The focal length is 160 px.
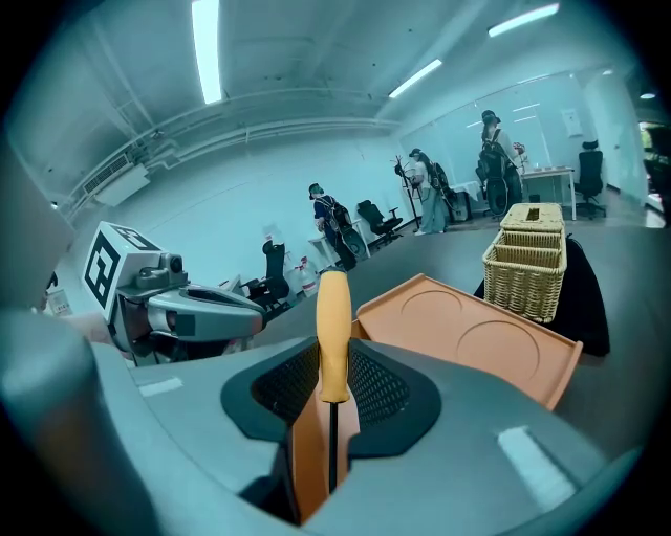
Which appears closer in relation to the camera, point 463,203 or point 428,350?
point 428,350

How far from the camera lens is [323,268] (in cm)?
303.2

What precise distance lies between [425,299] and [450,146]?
4167 millimetres

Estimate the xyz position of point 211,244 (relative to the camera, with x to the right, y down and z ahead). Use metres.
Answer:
(-2.036, -0.288, 2.137)

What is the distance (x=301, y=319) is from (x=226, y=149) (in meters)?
3.252

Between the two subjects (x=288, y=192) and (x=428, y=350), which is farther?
(x=288, y=192)

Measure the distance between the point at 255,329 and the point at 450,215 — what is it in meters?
3.815

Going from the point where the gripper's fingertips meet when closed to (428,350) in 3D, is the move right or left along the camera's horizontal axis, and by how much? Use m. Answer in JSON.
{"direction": "right", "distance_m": 0.098}

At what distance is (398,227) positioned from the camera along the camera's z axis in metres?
3.658

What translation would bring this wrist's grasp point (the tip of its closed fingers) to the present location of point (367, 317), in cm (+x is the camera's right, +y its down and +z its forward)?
(5.1, 3.0, 12.2)

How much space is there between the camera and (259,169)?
236.5 centimetres

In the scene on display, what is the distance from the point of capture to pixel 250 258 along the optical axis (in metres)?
2.430

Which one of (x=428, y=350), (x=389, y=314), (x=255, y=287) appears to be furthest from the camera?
(x=255, y=287)

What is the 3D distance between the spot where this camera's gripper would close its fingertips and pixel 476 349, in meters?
0.138

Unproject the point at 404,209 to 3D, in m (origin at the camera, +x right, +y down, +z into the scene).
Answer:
(1.679, -1.344, 3.770)

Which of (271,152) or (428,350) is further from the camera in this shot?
(271,152)

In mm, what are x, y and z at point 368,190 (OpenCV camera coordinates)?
(673, -1621, 3328)

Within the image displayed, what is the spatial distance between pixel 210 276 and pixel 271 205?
1.561 metres

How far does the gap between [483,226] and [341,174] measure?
284.9cm

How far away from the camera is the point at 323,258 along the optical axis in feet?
9.881

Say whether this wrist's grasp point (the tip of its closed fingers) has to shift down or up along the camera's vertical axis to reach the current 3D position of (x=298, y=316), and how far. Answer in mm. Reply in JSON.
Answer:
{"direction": "down", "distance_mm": 106}

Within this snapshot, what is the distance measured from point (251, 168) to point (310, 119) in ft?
4.353

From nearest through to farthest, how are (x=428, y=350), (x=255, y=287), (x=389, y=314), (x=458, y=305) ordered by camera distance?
1. (x=428, y=350)
2. (x=458, y=305)
3. (x=389, y=314)
4. (x=255, y=287)

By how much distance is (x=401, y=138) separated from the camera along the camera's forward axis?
334.9 centimetres

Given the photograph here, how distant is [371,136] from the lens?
331.9 centimetres

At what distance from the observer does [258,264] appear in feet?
8.192

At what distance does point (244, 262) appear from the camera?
2.395m
